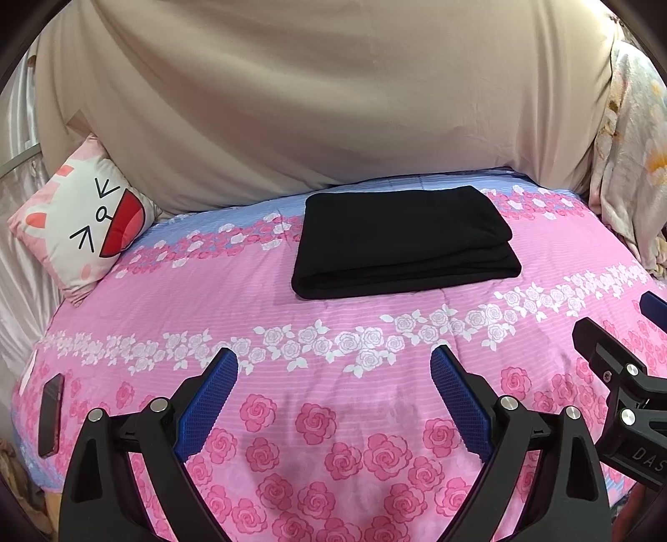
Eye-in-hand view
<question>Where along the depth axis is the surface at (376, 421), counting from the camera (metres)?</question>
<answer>0.202 metres</answer>
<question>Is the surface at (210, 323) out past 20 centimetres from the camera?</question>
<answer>yes</answer>
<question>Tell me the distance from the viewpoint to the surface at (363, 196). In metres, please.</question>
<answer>0.415 metres</answer>
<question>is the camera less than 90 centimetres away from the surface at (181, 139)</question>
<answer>yes</answer>
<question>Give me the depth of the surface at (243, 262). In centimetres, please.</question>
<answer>41.2 centimetres</answer>
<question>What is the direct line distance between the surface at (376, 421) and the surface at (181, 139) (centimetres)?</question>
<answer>59.5 centimetres</answer>
